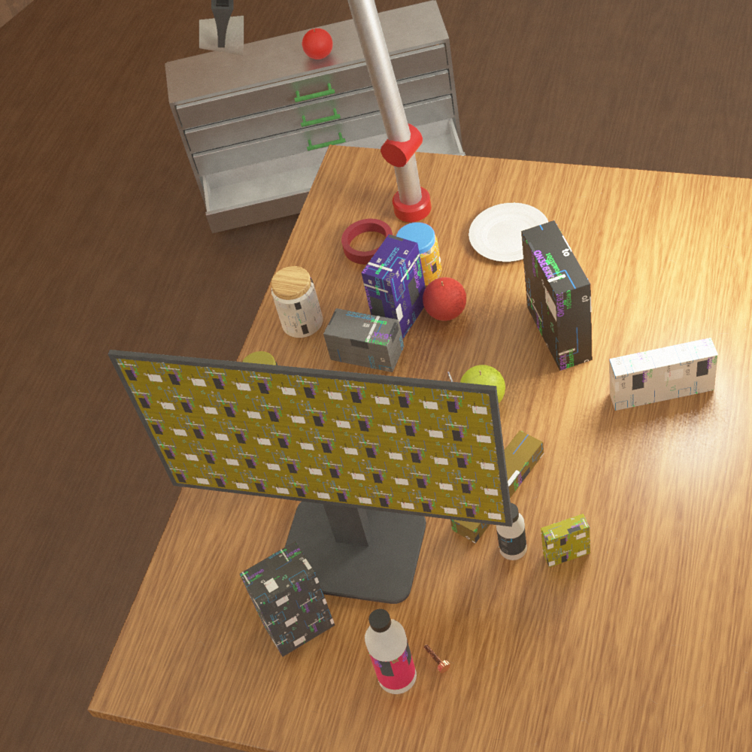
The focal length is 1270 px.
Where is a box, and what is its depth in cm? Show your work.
Location: (395, 282)
Opposite edges: (375, 315), (419, 252)
Size in pixels = sqrt((419 - 375)^2 + (315 - 252)^2) = 77 px
True size: about 13.7 cm
Depth = focal length * true size / size in pixels = 1270 * 13.7 / 77 = 226.0 cm
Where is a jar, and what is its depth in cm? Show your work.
Location: (296, 301)
Opposite edges: (286, 268), (306, 335)
Size in pixels = sqrt((306 - 286)^2 + (335 - 268)^2) = 70 px
True size: about 13.2 cm
Depth = focal length * true size / size in pixels = 1270 * 13.2 / 70 = 239.5 cm
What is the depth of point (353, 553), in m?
2.031
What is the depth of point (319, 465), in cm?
184.8
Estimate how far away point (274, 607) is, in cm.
184.3
